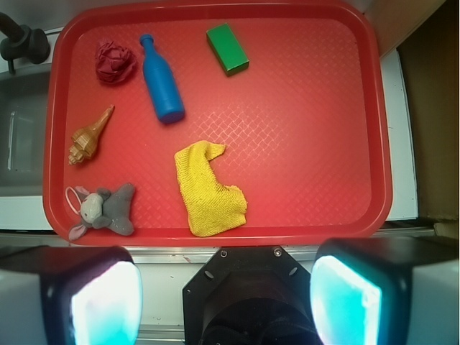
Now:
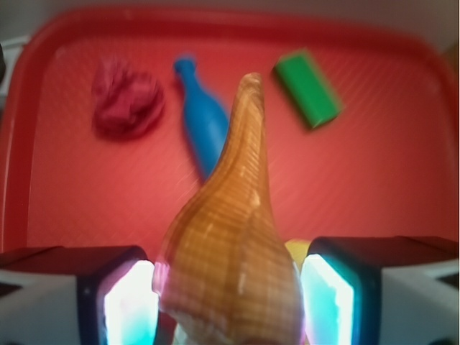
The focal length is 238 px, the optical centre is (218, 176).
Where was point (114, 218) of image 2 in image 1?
[109, 129]
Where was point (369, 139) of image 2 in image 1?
[275, 80]
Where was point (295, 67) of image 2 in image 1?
[218, 33]
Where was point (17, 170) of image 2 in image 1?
[59, 104]
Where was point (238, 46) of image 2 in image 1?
[185, 22]
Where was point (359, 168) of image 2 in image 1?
[263, 100]
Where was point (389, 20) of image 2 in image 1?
out of view
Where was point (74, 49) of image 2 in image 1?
[88, 34]
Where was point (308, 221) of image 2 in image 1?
[222, 133]
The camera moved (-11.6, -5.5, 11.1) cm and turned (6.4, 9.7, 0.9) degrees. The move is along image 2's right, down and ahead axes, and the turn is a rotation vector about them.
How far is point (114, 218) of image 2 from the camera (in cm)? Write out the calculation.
Same point in image 1: (109, 129)
Lens distortion: small
Corrected for the turn = (109, 129) rotated by (-6.4, -9.7, -0.9) degrees = (57, 155)
Shift in y = 155 - 218 = -63 px
Pixels from centre = 155 - 176 = -21 px
Depth = (focal length * move down - pixels from centre * move ahead) / shift = (238 * (-5.5) - (-21) * 11.1) / (-63) = (-1309 - (-233.1)) / (-63) = -1075.9 / (-63) = 17.1 cm
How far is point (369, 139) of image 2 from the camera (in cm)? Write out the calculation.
Same point in image 1: (275, 80)
Lens distortion: too large to triangulate
Depth by eye ~ 20.4 cm
